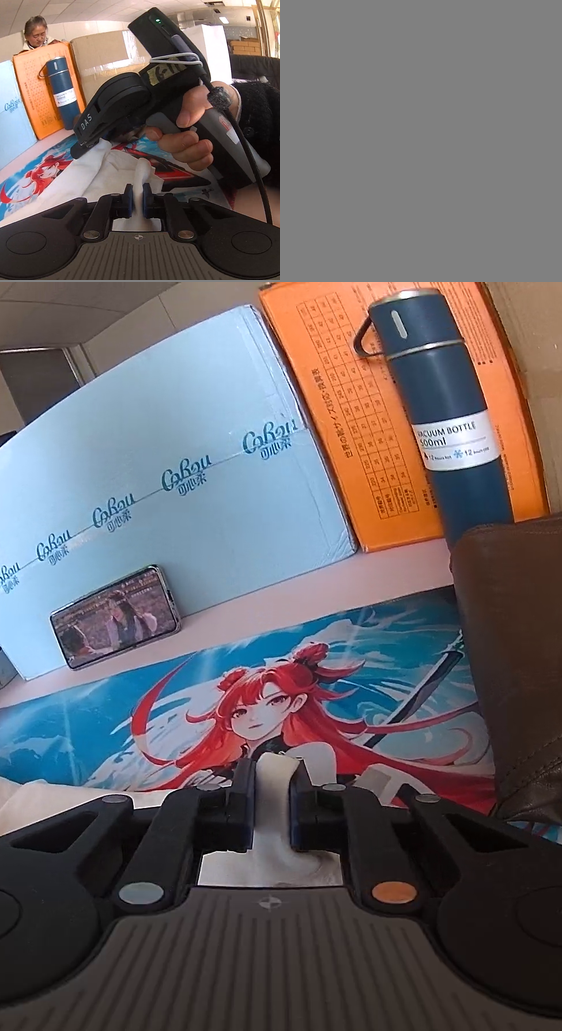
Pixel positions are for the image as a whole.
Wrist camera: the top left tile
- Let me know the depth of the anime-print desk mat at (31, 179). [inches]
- 10.0 inches
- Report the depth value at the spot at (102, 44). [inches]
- 18.8 inches
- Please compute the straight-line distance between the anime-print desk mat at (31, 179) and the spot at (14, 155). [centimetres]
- 19.4 centimetres
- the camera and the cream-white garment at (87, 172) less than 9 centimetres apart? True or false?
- false
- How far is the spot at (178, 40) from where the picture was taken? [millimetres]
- 105 millimetres
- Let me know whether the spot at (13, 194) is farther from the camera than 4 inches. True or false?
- true
